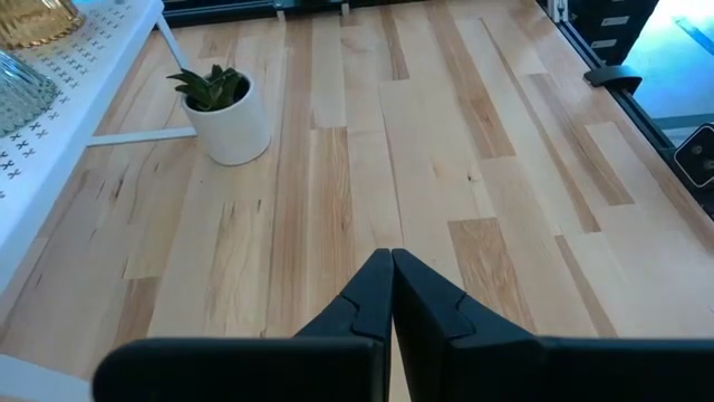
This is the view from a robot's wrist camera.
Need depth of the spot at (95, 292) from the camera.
About 0.329 metres.
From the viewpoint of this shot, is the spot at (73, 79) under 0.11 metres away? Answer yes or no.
No.
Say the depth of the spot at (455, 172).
About 0.387 metres.
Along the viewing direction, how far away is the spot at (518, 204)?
About 0.356 metres.
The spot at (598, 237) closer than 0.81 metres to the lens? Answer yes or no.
Yes.
